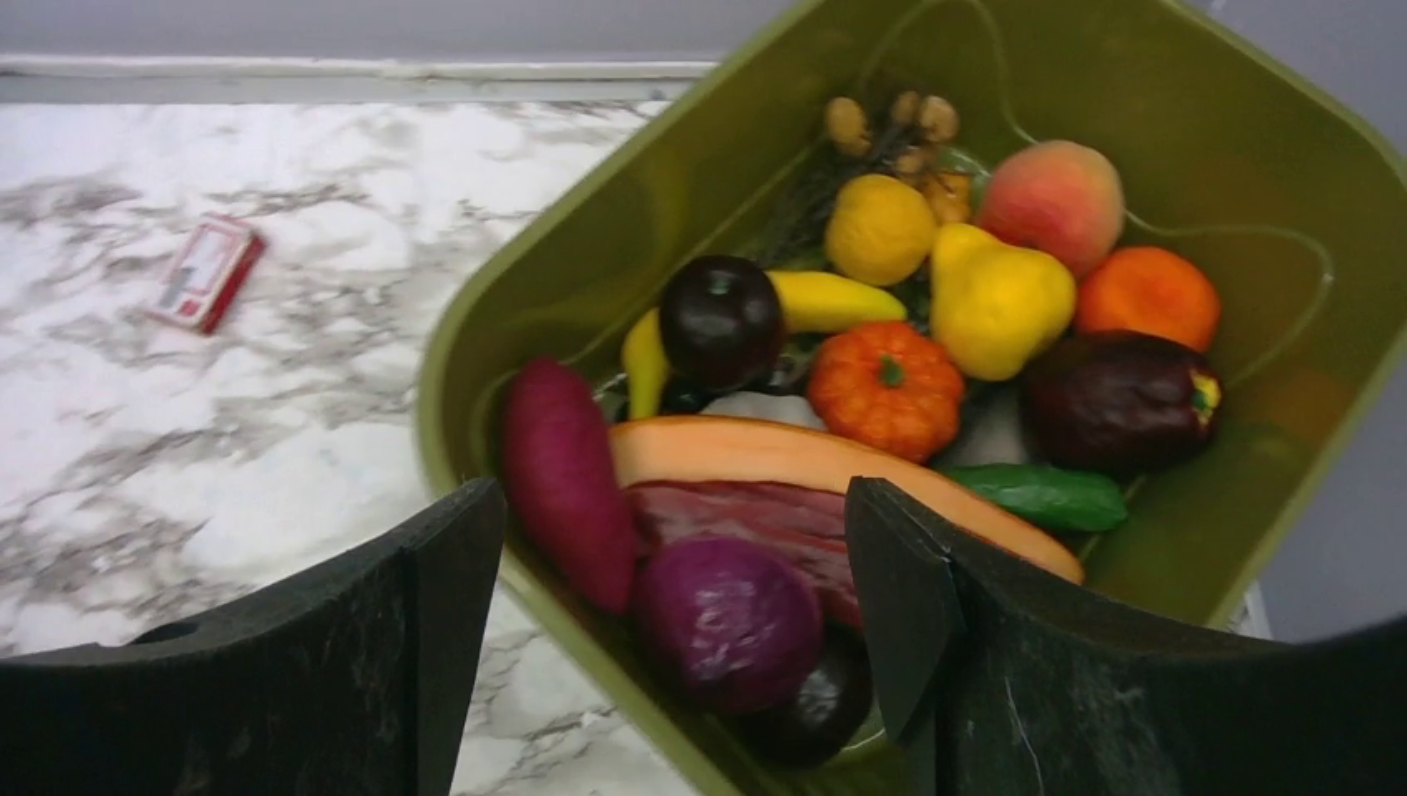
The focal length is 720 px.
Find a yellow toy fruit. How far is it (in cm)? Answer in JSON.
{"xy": [881, 228], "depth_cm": 37.0}
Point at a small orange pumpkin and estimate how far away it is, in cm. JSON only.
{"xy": [886, 388], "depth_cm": 35.5}
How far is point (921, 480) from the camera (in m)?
0.318
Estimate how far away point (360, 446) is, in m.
0.414
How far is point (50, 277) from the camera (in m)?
0.436
